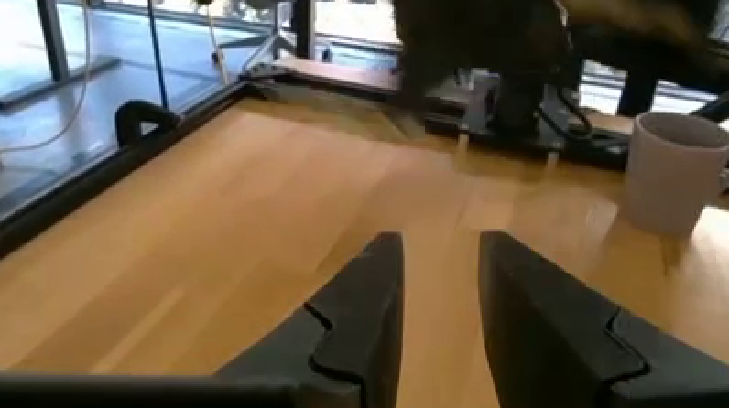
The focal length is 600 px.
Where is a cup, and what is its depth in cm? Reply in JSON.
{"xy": [682, 147], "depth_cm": 54.3}
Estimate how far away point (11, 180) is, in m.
2.220
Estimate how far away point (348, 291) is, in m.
0.078
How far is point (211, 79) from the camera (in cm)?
322.8
